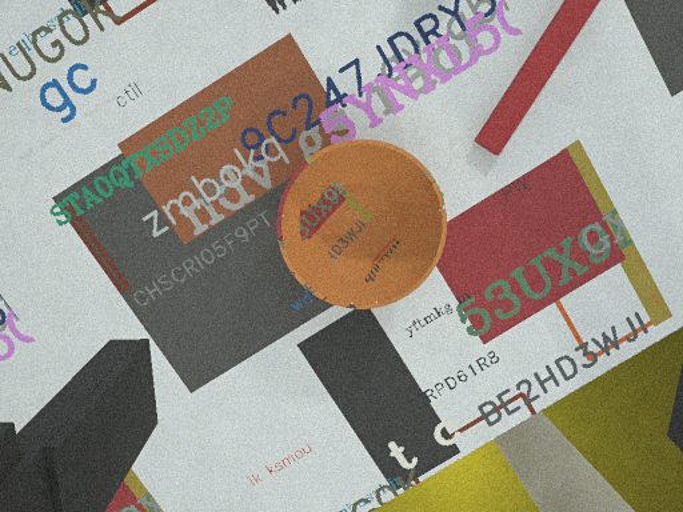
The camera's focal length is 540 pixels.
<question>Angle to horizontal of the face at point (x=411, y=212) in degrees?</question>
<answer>48</answer>
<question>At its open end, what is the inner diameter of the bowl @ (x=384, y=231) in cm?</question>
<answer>8.1</answer>
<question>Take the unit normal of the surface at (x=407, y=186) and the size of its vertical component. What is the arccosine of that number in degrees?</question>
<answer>52</answer>
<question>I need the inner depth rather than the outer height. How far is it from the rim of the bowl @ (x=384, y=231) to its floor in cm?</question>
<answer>2.8</answer>
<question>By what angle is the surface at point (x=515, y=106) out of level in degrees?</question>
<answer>0</answer>
